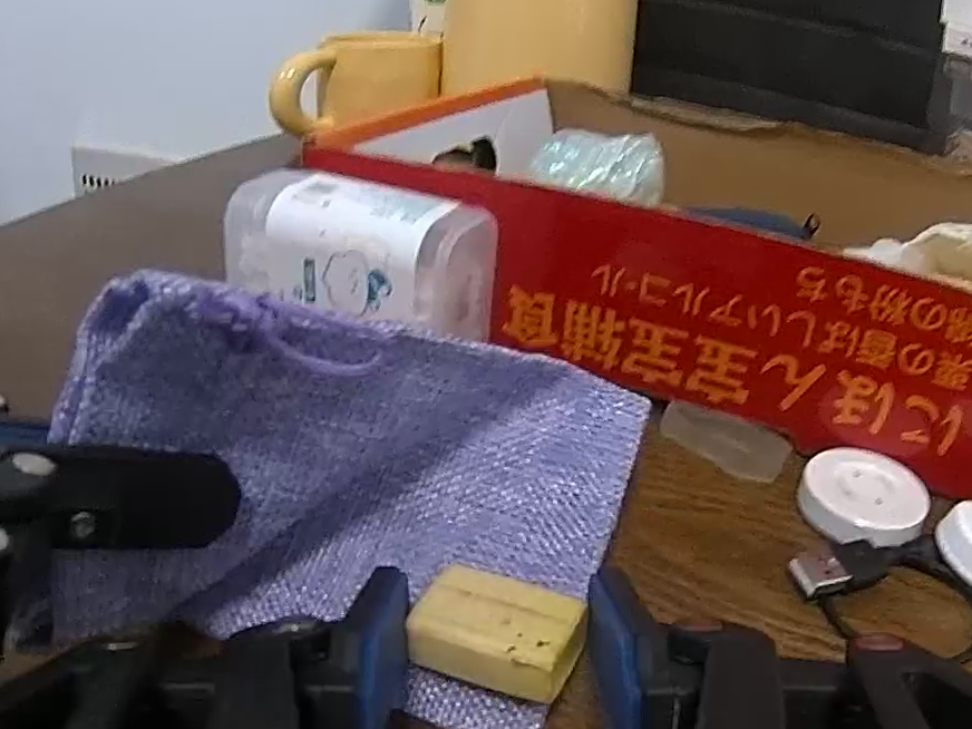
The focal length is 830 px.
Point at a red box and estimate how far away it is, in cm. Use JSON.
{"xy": [832, 357], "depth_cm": 23.6}
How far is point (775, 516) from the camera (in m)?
0.230
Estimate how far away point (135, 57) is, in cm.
107.3
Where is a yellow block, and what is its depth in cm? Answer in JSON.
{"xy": [496, 630], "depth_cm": 14.0}
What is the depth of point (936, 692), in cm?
7.8
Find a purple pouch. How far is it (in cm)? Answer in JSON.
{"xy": [341, 435], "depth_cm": 16.9}
